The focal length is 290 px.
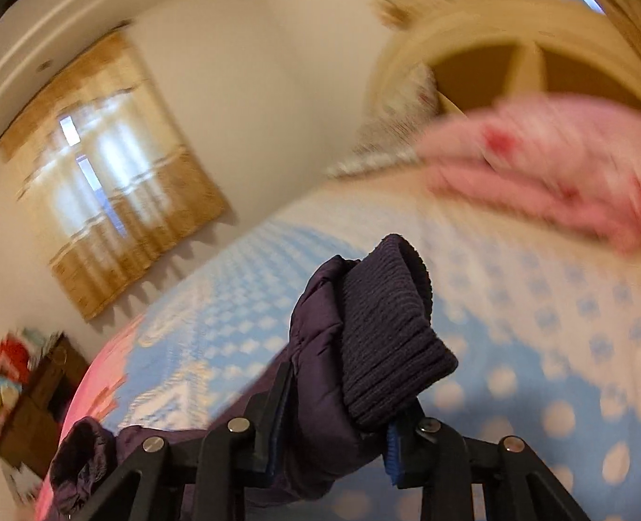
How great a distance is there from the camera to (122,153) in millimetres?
1598

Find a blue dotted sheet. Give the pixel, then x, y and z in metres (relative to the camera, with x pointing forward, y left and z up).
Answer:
(563, 393), at (0.172, -0.224, -0.115)

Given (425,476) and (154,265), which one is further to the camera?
(154,265)

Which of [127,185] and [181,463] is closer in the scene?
[181,463]

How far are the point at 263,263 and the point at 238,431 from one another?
0.814m

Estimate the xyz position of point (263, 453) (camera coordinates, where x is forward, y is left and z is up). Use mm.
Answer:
(63, 16, -50)

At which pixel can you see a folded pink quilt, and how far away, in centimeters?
[563, 168], 28.2 centimeters

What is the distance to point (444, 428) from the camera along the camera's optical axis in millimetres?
67

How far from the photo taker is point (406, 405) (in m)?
0.076

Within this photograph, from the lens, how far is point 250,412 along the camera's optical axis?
0.261 ft

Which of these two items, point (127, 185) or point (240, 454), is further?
point (127, 185)

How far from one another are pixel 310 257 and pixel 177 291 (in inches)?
30.72

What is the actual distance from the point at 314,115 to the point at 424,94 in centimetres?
126.7

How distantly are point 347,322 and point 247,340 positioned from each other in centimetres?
46.4

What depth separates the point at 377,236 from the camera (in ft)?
2.068

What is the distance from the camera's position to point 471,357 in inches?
10.62

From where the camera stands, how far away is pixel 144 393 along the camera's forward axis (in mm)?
535

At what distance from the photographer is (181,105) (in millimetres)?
1700

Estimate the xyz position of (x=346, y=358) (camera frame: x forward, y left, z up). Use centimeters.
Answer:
(9.2, -0.9, -3.2)
